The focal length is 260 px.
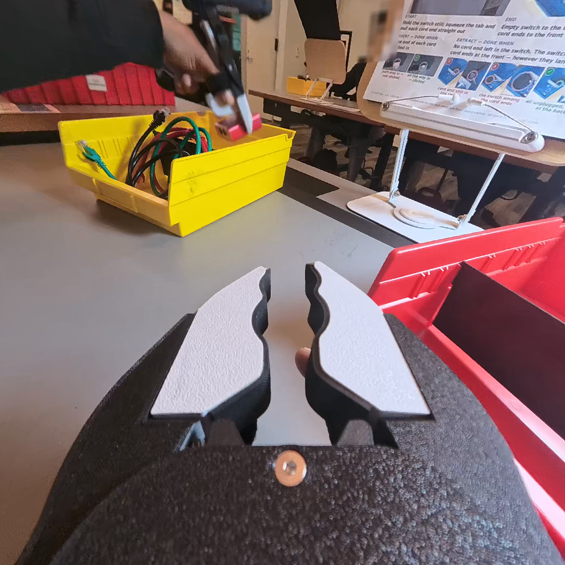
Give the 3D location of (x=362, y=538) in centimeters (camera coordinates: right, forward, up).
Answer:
(1.3, 4.0, -4.1)

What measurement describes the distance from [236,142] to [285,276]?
36.9 centimetres

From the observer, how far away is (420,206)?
1.701 ft

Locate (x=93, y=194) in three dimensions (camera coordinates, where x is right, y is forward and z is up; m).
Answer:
(-0.304, 0.434, 0.142)

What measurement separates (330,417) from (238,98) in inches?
18.38

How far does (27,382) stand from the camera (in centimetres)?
19.3

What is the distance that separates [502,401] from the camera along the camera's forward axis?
205 millimetres

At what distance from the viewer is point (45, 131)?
1.999ft

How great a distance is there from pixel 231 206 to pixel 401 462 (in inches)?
16.22

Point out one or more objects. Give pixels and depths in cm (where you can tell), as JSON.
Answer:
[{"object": "yellow bin", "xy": [232, 177], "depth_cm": 38.3}, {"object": "white stand", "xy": [410, 214], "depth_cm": 47.1}, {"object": "switch", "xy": [237, 128], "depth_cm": 43.8}, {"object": "green cord plug", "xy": [91, 153]}, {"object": "grey table", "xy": [81, 294], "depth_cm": 26.3}, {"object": "red bin", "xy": [484, 254], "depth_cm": 23.3}]

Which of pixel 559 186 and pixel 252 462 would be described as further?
pixel 559 186

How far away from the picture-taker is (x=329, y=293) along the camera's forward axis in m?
0.103

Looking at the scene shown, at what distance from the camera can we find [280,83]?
4649mm

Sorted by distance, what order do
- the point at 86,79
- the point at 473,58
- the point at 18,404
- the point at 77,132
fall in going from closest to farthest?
1. the point at 18,404
2. the point at 473,58
3. the point at 77,132
4. the point at 86,79

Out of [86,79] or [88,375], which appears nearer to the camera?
[88,375]

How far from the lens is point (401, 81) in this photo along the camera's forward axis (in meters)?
0.385

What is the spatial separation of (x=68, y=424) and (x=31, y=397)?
0.037 metres

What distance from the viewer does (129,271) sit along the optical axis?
29.6 cm
